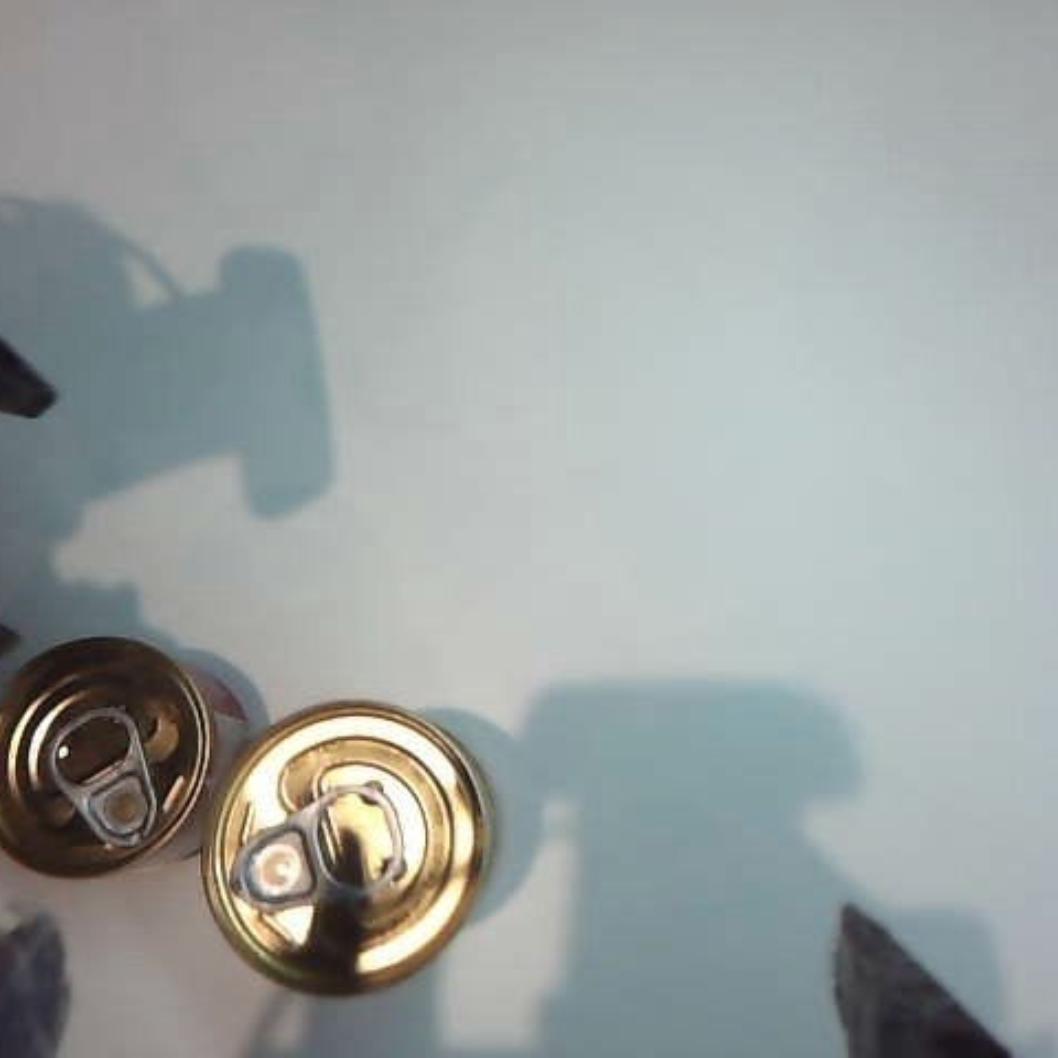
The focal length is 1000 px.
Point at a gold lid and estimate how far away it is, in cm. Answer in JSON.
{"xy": [351, 821], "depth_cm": 19.2}
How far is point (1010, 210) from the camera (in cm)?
30.0
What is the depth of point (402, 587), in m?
0.28
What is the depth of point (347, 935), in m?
0.19
